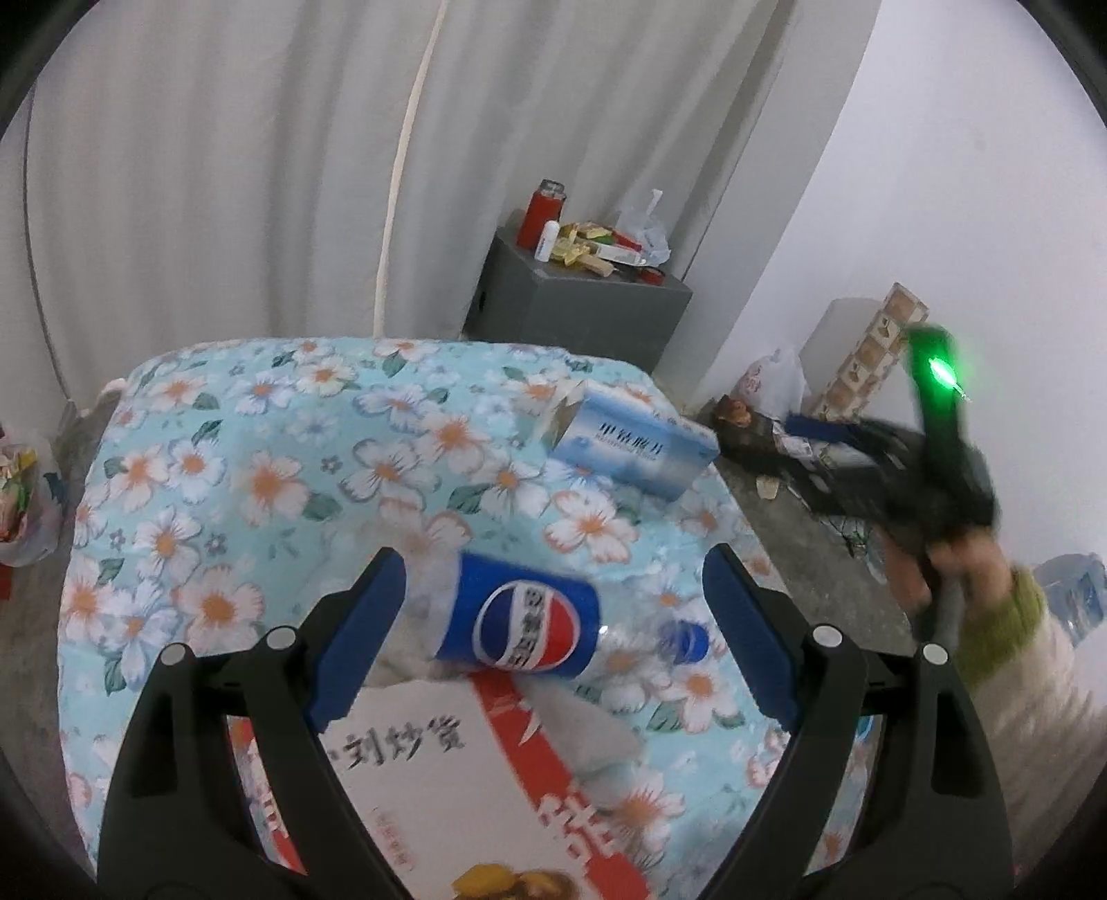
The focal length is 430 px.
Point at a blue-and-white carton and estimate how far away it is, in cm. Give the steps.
Location: (634, 451)
Endpoints: (614, 478), (642, 401)
Size in the image = sqrt((642 - 614)^2 + (478 - 401)^2) = 82 px
Physical size ≈ 7.1 cm
Distance = focal length * physical size / size in the image = 430 * 7.1 / 82 = 37.2 cm
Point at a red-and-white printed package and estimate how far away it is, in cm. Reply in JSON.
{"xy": [430, 783], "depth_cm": 14.2}
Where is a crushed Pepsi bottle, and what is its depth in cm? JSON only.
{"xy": [533, 627], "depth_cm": 19.0}
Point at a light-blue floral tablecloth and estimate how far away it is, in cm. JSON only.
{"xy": [229, 444], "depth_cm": 26.6}
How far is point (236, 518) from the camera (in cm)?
23.0
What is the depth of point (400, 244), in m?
0.886
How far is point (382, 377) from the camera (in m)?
0.377
